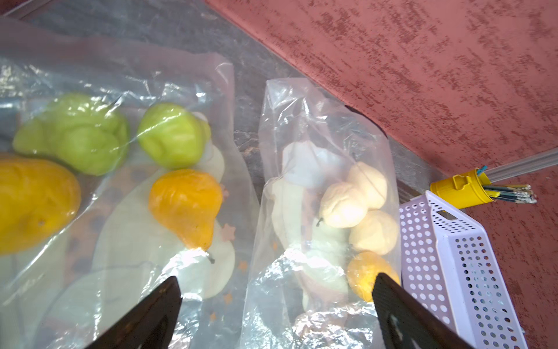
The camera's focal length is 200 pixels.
Of the spot at (75, 126) and the spot at (326, 54), the one with the larger depth is the spot at (326, 54).
The spot at (171, 324) is at a depth of 87 millimetres.
The distance from the spot at (171, 324) to the spot at (424, 163) is 806 millimetres.
The distance separating the spot at (73, 117) and the spot at (326, 54) is roughly 493 millimetres.
The distance between the lens and the spot at (126, 271) is 199 millimetres.
The spot at (75, 126) and the spot at (126, 271) sit about 138 millimetres from each other.
The distance between the lens and the spot at (73, 117) is 175 millimetres.
In camera coordinates, the spot at (424, 163) has a depth of 668 millimetres.
